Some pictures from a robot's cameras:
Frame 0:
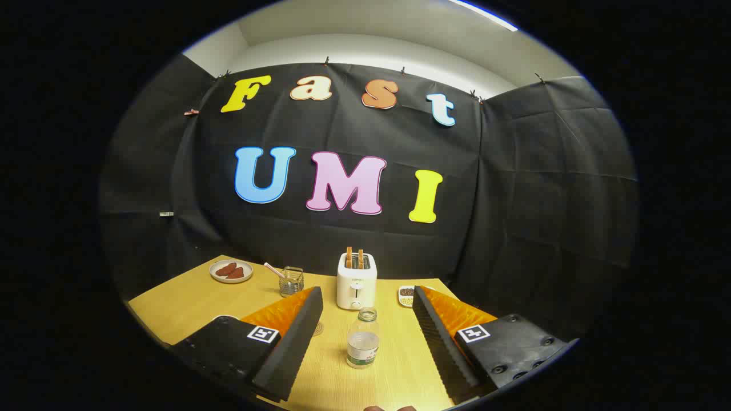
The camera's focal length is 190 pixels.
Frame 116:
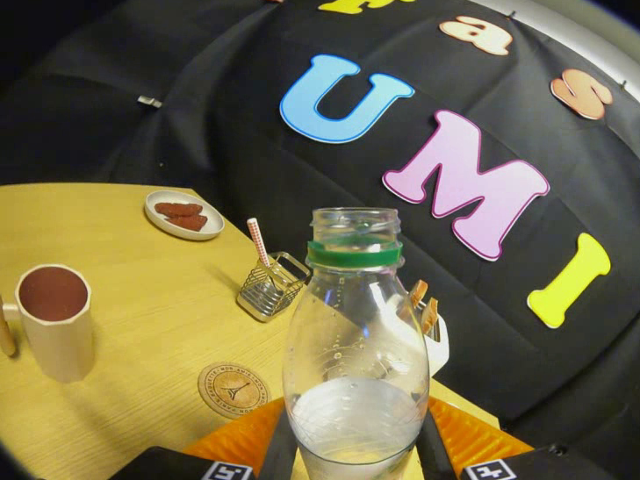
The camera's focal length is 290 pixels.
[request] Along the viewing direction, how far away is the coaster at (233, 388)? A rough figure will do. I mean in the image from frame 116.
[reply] 30 centimetres
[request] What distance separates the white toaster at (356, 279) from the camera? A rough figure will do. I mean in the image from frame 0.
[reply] 50 centimetres
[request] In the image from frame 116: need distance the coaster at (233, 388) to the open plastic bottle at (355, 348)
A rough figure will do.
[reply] 29 centimetres
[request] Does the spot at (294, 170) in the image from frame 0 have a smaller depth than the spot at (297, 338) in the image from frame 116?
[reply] No
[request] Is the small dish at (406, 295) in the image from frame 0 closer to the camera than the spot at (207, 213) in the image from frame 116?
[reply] Yes
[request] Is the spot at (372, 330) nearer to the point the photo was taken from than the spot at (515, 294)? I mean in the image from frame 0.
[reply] Yes
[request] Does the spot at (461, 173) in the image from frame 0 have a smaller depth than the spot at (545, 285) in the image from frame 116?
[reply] No
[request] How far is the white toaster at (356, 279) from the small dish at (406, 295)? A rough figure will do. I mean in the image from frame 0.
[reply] 25 centimetres
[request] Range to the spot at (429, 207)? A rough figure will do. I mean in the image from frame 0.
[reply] 90 centimetres
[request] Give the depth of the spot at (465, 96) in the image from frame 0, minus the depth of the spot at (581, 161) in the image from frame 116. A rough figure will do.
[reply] 42 centimetres
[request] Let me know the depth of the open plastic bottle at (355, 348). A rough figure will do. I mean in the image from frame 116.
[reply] 9 centimetres
